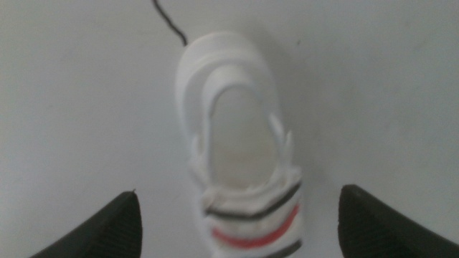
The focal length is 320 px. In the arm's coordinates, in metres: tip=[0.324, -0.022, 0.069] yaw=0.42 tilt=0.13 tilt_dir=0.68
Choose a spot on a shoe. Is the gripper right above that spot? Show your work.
Shoe: pixel (240, 143)
Where the gripper would land: (230, 166)
Offset right in the image ≈ 0.005 m
Offset up in the image ≈ 0.011 m
Image right, in the arm's axes = (cos(yaw), sin(yaw)) = (cos(0.42), sin(0.42)) = (0.913, 0.408)
Image up, in the arm's axes = (-sin(yaw), cos(yaw)) = (-0.408, 0.913)
Move = offset right × image right + offset up × image up = 0.005 × (0.913, 0.408) + 0.011 × (-0.408, 0.913) = (0.000, 0.012) m
Goal = tip + move = (0.324, -0.022) + (0.000, 0.012) = (0.324, -0.010) m
Distance to move = √(0.000² + 0.012²) = 0.012 m
Lined up (within 0.02 m)? 0.012 < 0.02, so yes
